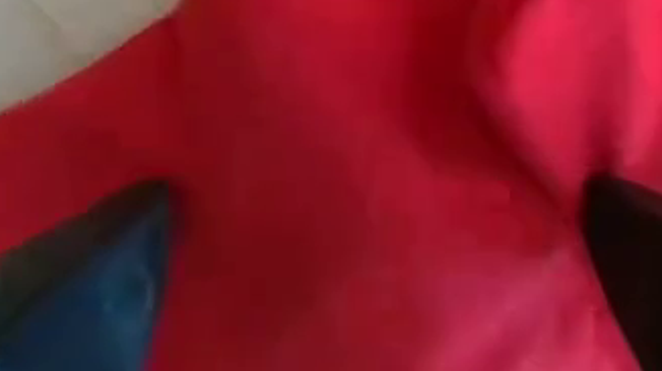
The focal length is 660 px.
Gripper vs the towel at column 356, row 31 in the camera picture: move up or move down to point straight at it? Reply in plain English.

Go up to aim at the towel at column 356, row 31.

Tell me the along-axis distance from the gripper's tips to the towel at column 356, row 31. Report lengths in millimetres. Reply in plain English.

Looks like 10 mm.

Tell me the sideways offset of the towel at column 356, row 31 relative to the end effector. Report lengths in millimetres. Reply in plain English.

Around 5 mm left.

